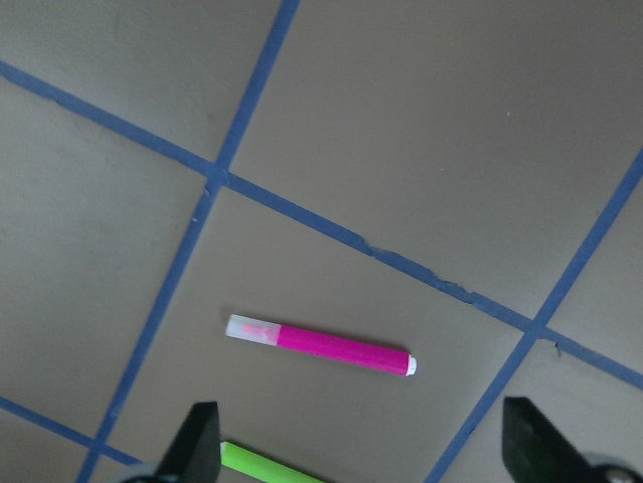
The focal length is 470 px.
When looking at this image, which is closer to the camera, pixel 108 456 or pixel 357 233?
pixel 357 233

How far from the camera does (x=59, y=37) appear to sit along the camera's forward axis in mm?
290

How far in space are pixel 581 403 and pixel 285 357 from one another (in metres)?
0.21

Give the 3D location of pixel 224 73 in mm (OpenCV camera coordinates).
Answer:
(-61, -104, 290)

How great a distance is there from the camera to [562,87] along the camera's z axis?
0.28 metres

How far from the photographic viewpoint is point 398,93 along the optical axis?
0.29 meters

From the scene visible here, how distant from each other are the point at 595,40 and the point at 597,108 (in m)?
0.04

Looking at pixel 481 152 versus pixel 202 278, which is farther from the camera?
pixel 202 278

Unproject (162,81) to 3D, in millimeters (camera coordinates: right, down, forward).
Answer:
(-101, -101, 293)

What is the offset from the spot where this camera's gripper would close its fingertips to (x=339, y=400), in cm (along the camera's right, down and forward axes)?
(0.0, 6.0, 18.4)

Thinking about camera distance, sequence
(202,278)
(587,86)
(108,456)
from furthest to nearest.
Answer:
1. (108,456)
2. (202,278)
3. (587,86)

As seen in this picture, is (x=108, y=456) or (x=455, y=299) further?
(x=108, y=456)

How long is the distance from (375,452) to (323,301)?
0.418ft

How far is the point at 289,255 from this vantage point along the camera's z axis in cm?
31.8

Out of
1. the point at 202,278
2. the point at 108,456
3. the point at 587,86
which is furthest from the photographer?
the point at 108,456

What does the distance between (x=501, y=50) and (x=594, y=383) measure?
0.777 ft

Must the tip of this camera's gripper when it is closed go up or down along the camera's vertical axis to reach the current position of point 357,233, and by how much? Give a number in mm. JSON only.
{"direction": "up", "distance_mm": 63}

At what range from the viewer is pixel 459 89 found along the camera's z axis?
285 mm

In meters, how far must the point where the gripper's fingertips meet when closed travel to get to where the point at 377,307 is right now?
0.17

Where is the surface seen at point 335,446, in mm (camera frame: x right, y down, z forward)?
(9, 155, 354)

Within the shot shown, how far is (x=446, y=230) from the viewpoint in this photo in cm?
30.8

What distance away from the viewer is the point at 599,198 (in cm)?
29.7

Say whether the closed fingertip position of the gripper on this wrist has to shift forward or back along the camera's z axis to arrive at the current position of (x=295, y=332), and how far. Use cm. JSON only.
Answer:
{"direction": "forward", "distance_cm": 16.4}

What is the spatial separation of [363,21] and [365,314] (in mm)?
188

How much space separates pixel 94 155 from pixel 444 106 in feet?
0.75

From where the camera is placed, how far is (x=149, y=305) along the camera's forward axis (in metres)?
0.33

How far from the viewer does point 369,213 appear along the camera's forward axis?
30.8 cm
